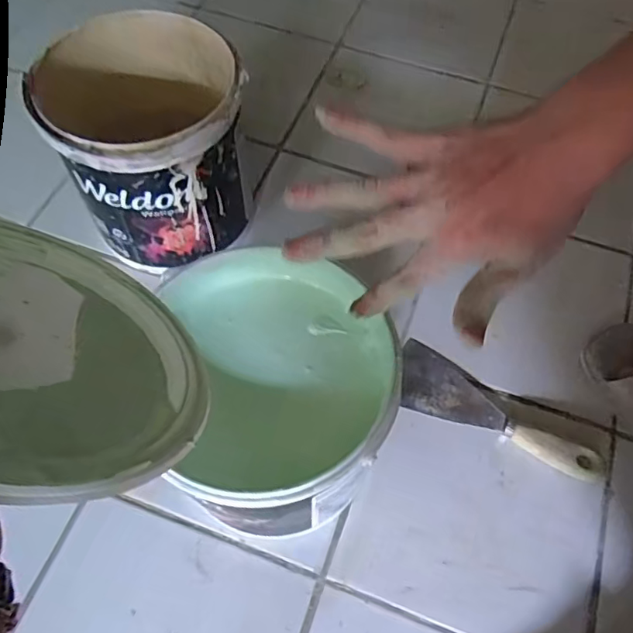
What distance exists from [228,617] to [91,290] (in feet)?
0.978

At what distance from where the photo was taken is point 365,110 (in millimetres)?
756

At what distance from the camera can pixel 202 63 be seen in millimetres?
557

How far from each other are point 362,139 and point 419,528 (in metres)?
0.334

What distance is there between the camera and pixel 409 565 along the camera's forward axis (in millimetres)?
472

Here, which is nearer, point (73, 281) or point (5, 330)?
point (5, 330)

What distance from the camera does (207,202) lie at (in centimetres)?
52.9

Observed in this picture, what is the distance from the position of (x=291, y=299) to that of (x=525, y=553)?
0.297 metres

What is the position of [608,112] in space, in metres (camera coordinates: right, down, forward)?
(0.141, -0.098, 0.268)

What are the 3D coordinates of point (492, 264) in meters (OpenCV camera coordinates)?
(0.097, -0.029, 0.309)

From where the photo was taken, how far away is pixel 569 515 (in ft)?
1.619

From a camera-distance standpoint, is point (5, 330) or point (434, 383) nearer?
point (5, 330)

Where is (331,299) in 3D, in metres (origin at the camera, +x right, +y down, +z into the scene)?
(0.012, -0.013, 0.425)

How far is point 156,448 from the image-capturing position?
0.241m

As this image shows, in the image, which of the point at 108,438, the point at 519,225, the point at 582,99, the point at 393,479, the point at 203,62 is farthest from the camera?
the point at 203,62

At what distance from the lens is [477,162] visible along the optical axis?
29.6 cm

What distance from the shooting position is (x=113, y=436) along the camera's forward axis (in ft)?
0.772

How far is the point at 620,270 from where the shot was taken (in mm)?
630

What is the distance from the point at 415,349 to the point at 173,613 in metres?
0.316

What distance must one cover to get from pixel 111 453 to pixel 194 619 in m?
0.294

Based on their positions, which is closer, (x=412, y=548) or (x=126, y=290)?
(x=126, y=290)

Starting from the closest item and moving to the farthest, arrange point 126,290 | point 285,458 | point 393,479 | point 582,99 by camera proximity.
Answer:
point 582,99, point 126,290, point 285,458, point 393,479

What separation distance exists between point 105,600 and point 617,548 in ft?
1.408
